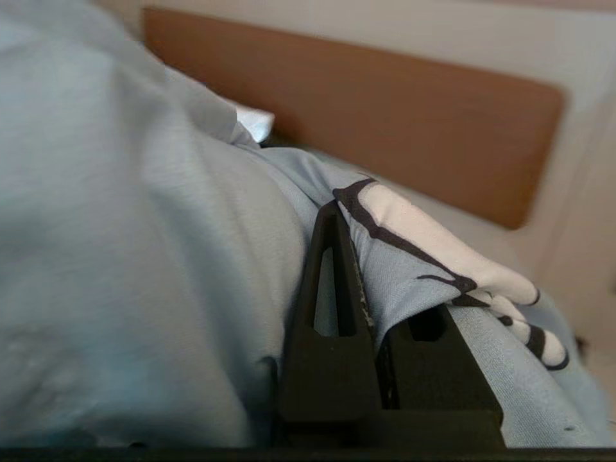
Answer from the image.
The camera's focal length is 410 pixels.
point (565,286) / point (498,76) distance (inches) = 16.7
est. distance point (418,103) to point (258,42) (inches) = 22.9
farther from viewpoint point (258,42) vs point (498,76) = point (258,42)
